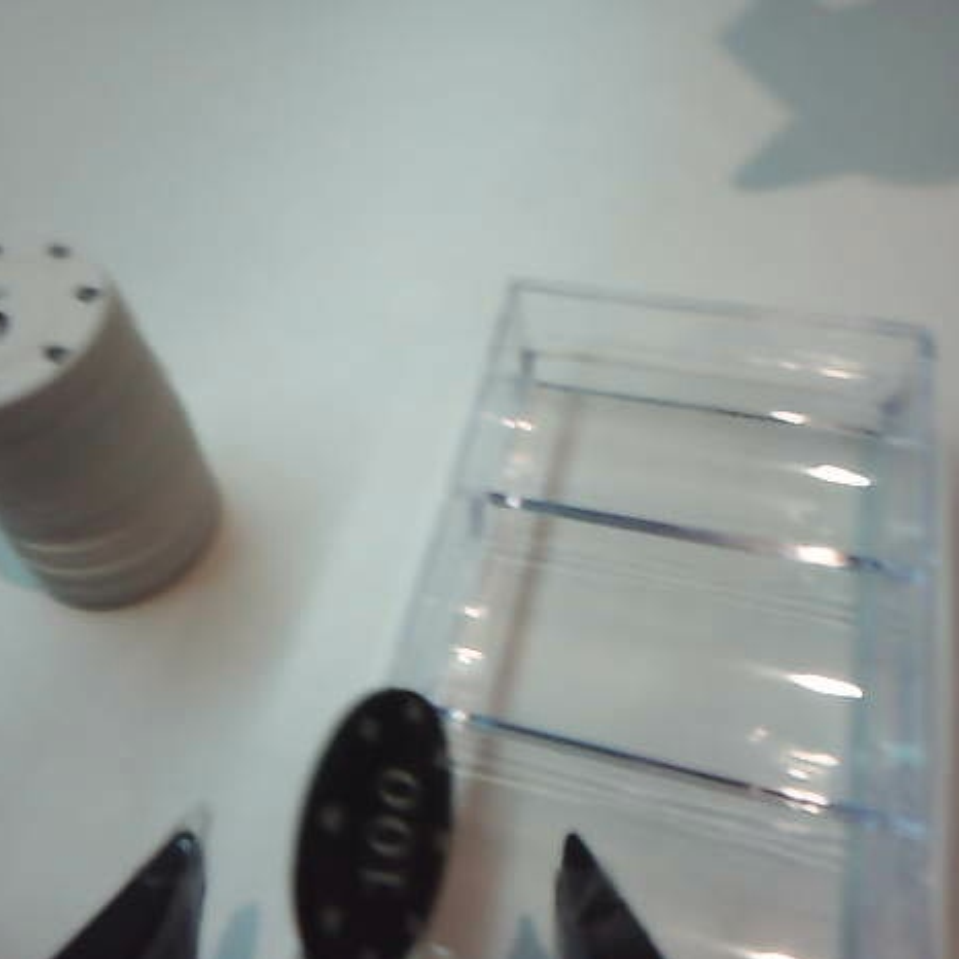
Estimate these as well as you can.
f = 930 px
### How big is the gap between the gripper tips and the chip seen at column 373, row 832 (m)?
0.025

